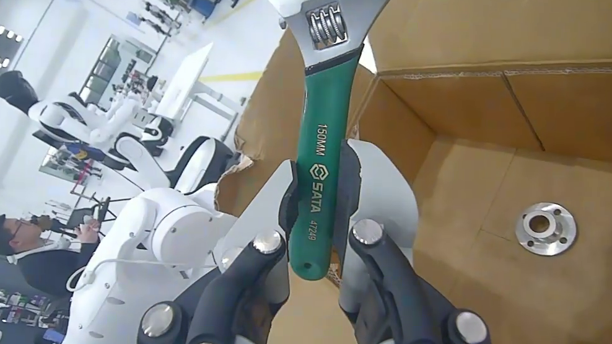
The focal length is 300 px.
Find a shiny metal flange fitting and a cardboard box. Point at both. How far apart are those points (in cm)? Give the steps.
Shiny metal flange fitting: at (546, 228), depth ~ 30.5 cm
Cardboard box: at (551, 41), depth ~ 19.3 cm
Gap in the image plane ~ 17.1 cm
Depth gap = 30.5 - 19.3 = 11.2 cm
Distance = sqrt(gap in the image plane**2 + depth gap**2) = sqrt(17.1**2 + 11.2**2) = 20.4 cm
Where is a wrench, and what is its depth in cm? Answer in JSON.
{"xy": [331, 12], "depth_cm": 11.1}
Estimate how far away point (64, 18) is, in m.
5.164
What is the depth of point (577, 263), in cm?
27.4
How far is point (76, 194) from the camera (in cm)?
483.5
